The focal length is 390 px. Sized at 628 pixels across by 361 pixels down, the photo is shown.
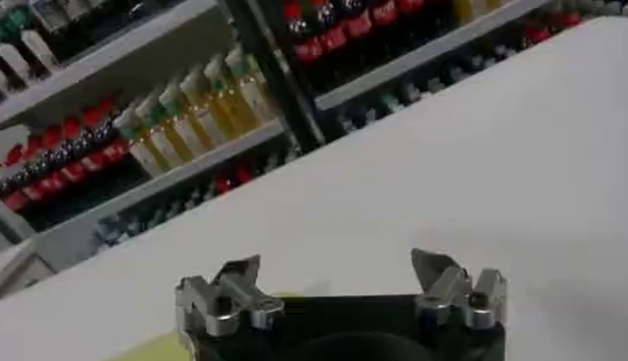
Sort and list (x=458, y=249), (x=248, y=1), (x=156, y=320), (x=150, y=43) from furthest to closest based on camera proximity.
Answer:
(x=150, y=43) → (x=248, y=1) → (x=156, y=320) → (x=458, y=249)

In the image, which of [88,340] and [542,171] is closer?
[542,171]

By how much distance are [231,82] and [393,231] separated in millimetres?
842

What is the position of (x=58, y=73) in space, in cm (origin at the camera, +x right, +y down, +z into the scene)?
(-66.4, -27.9, 102.6)

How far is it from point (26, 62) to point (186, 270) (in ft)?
3.086

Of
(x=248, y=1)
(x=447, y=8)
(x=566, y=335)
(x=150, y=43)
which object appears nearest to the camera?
(x=566, y=335)

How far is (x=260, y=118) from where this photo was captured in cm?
107.9

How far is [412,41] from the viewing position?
102.1 centimetres

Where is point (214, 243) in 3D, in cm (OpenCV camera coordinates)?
(-12.3, 7.8, 48.6)

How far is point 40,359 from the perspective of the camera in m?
0.445

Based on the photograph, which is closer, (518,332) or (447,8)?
(518,332)

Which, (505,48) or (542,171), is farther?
(505,48)

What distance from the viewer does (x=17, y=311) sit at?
591 mm

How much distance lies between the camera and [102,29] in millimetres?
1028

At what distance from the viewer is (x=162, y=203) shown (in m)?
1.395

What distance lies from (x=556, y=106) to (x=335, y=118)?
751 millimetres

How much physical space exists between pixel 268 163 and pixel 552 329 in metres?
1.099

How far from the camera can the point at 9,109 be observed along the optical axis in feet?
3.509

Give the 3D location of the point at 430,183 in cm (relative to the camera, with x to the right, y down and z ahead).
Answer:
(11.6, 0.3, 38.4)

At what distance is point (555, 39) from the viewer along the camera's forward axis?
20.82 inches

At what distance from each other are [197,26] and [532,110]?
1.105 meters

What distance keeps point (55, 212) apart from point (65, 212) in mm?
32

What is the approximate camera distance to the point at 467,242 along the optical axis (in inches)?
11.70
